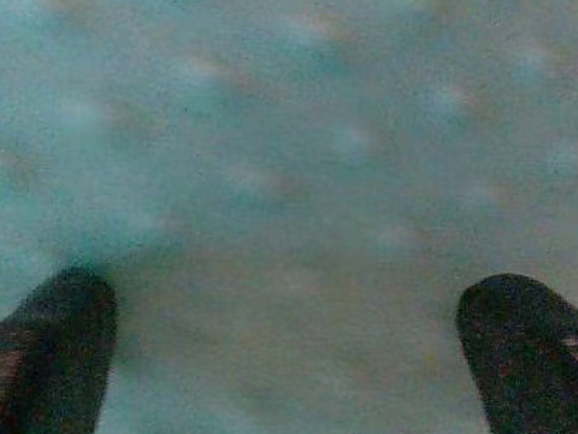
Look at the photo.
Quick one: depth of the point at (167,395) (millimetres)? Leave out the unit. 97
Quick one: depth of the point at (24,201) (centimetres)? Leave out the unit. 8.7
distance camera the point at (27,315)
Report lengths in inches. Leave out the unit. 2.9
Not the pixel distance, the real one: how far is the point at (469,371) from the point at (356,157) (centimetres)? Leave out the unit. 4.3
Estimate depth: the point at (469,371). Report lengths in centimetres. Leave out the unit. 10.2
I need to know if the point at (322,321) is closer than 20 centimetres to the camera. Yes
